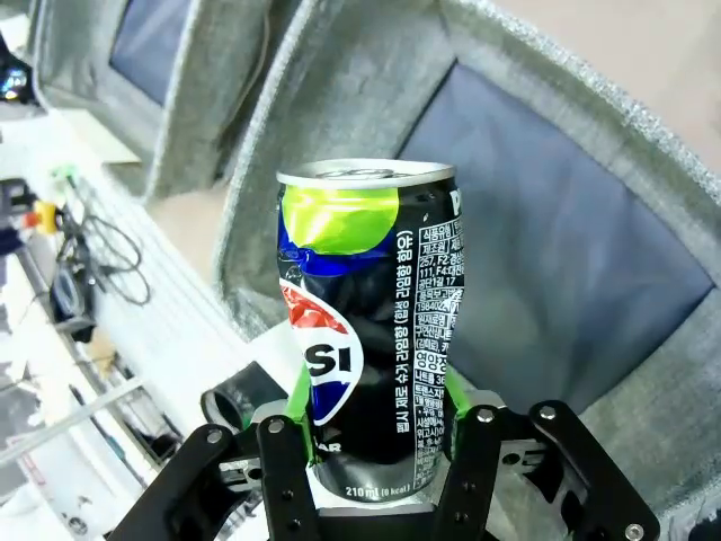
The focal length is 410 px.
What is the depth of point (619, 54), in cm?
18.0
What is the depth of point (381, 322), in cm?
10.0
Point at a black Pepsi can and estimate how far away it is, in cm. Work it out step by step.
Location: (372, 327)
Opposite edges: (293, 331), (451, 329)
Apparent size = sqrt((451 - 293)^2 + (331 - 329)^2) = 158 px
Actual size ≈ 4.1 cm
Distance = focal length * actual size / apparent size = 410 * 4.1 / 158 = 10.6 cm
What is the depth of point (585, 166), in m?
0.202
